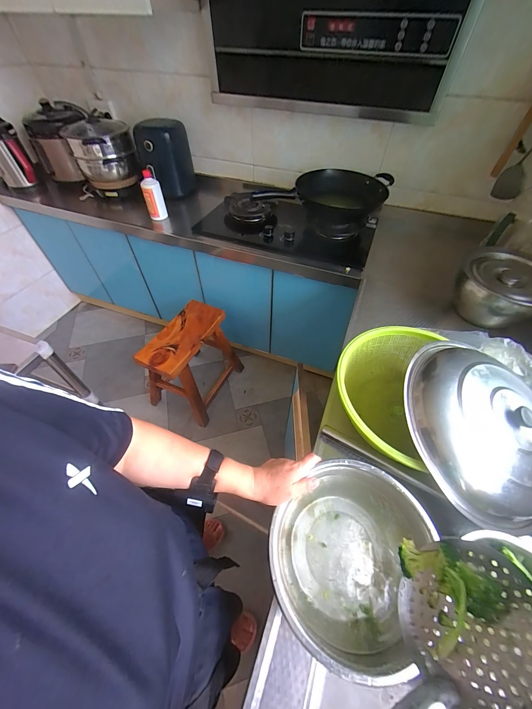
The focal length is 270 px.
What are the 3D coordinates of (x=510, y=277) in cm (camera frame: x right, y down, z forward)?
(68.0, -21.4, 74.2)

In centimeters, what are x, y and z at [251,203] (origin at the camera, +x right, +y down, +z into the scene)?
(-6.4, -68.5, 120.8)

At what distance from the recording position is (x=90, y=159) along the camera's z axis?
48.41 inches

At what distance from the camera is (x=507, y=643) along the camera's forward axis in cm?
25.8

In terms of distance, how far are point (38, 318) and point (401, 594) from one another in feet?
7.60

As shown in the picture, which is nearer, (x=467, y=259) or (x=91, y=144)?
(x=467, y=259)

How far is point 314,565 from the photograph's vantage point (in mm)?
444

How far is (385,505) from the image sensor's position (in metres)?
0.47

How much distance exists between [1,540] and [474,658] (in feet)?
1.41

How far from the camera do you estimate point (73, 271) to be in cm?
174.4

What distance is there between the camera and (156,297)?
62.27 inches

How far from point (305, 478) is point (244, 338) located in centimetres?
115.4

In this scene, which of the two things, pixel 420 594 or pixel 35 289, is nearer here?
pixel 420 594

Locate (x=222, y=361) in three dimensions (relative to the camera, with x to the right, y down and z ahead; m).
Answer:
(-0.272, 0.047, 1.670)

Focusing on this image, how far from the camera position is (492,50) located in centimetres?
76.6

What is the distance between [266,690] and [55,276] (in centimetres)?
224.3

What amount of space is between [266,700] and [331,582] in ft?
0.54

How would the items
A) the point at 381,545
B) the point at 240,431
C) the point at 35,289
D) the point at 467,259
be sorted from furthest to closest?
the point at 35,289, the point at 240,431, the point at 467,259, the point at 381,545

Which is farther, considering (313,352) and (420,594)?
(313,352)

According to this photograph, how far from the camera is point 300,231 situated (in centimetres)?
118.6

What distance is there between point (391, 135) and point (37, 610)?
4.526ft

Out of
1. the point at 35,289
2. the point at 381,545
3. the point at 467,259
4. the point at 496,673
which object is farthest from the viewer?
the point at 35,289

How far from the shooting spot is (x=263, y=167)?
1.32m
